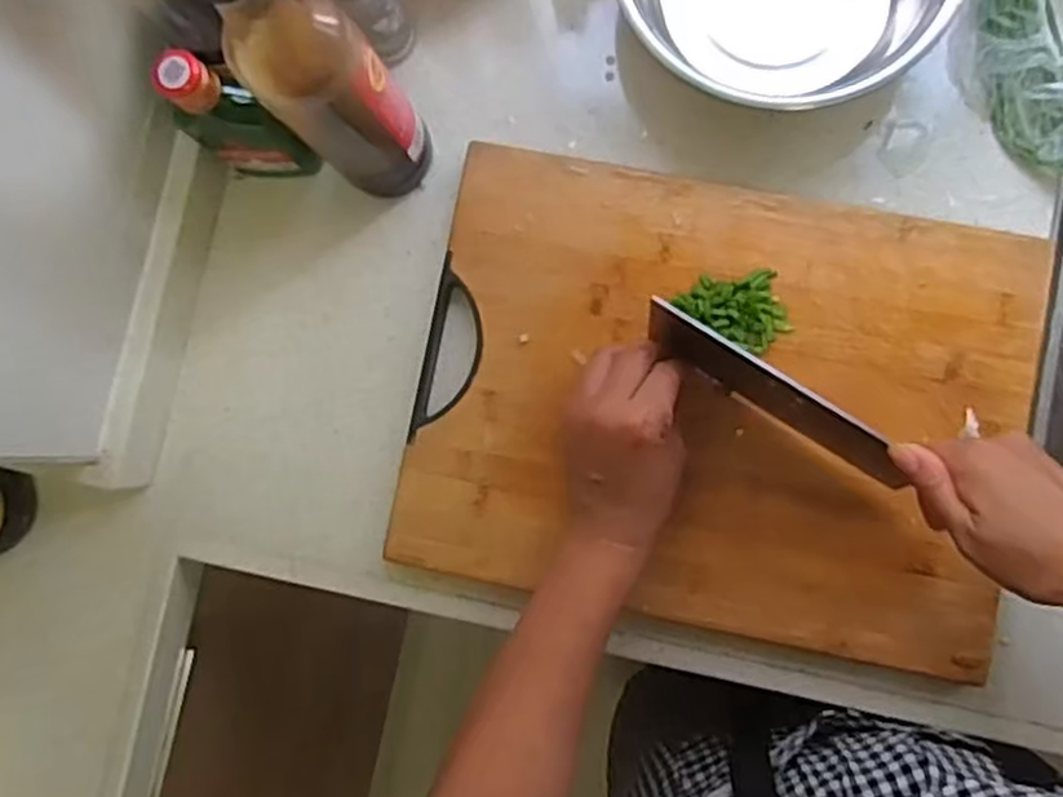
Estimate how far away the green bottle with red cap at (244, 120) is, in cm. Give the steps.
Opposite edges: (156, 56), (302, 176)
Real size ≈ 11.7 cm
Apparent size = √((302 - 156)² + (176 - 56)²) = 189 px
Focal length ≈ 870 px
Depth = focal length × real size / apparent size = 870 × 11.7 / 189 = 53.9 cm
